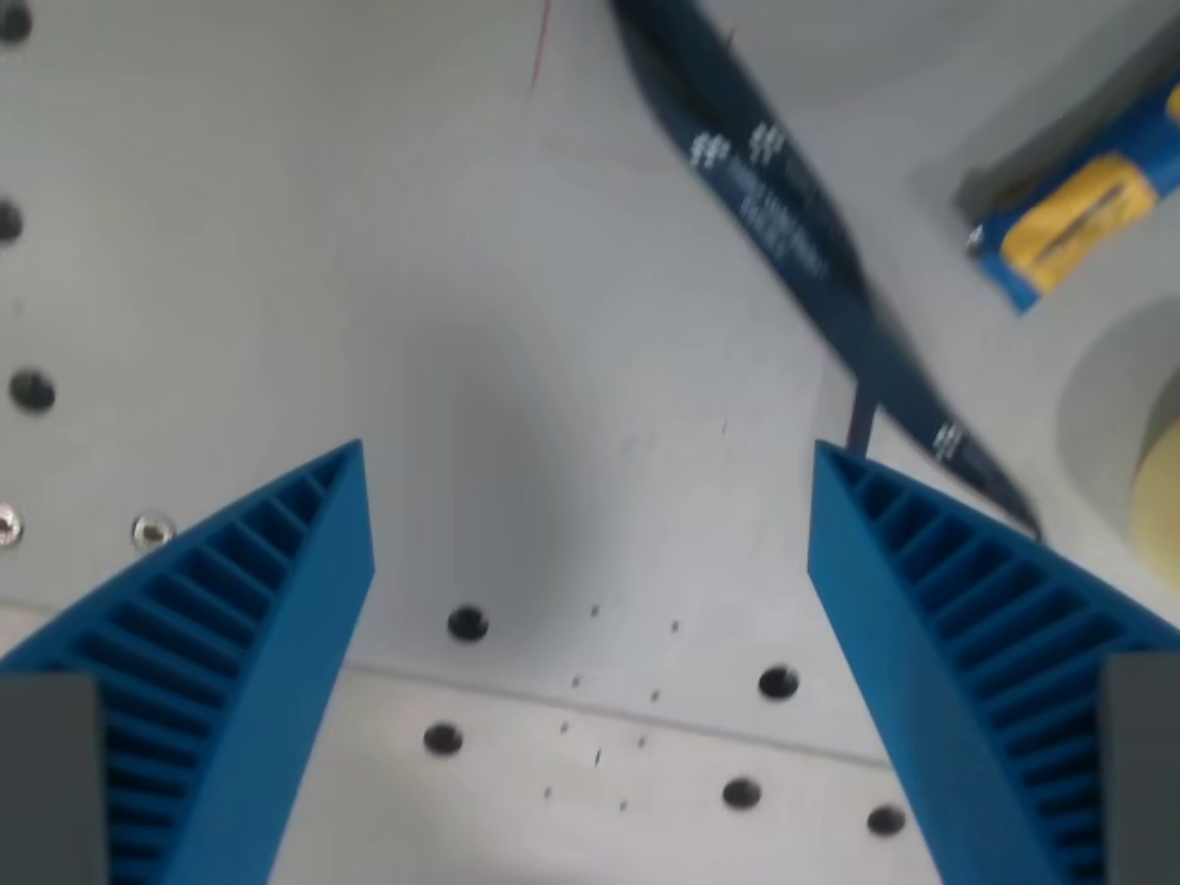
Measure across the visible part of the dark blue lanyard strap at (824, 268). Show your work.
Actual size ≈ 2.8 cm
Opposite edges: (792, 292), (855, 247)
Size in the image = √((855 − 792)² + (292 − 247)²) = 77 px
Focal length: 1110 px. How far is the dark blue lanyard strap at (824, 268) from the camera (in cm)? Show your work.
Depth = focal length × actual size / size in the image = 1110 × 2.8 / 77 = 40.4 cm
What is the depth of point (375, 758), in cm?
51.5
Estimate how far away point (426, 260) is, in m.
0.43
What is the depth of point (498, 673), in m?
0.50
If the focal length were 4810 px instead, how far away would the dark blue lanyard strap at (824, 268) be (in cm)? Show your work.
Depth = focal length × actual size / size in the image = 4810 × 2.8 / 77 = 174.9 cm
